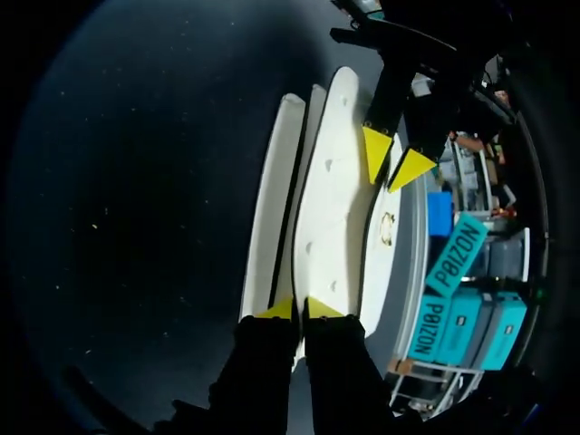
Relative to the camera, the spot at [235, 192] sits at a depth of 111 millimeters.
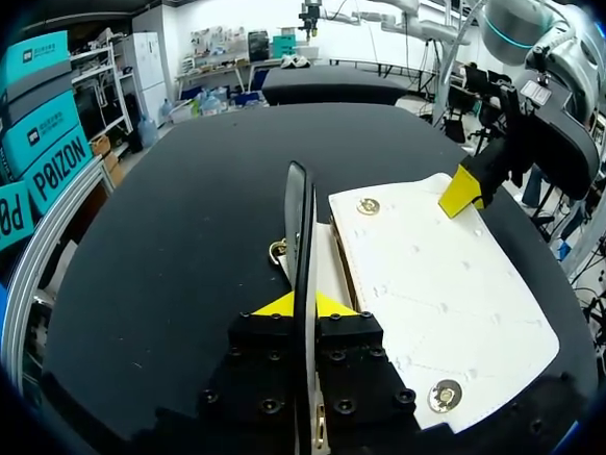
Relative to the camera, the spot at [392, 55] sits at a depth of 3098 millimeters.
